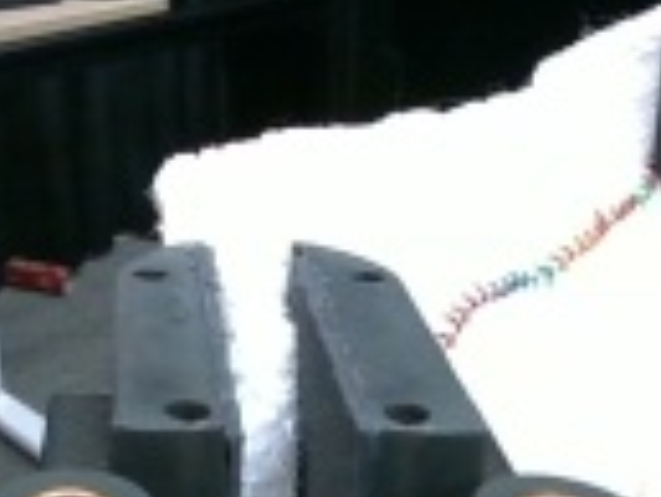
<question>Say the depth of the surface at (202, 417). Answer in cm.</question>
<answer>8.0 centimetres</answer>
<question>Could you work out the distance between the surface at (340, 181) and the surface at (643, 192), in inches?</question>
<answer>2.6 inches</answer>
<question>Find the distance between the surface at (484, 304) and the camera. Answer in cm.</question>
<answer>12.6 centimetres</answer>
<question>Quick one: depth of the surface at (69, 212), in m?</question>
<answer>2.469 metres</answer>
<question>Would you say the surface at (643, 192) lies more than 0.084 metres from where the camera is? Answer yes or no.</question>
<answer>Yes</answer>
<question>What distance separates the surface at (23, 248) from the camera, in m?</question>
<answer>2.383 metres</answer>
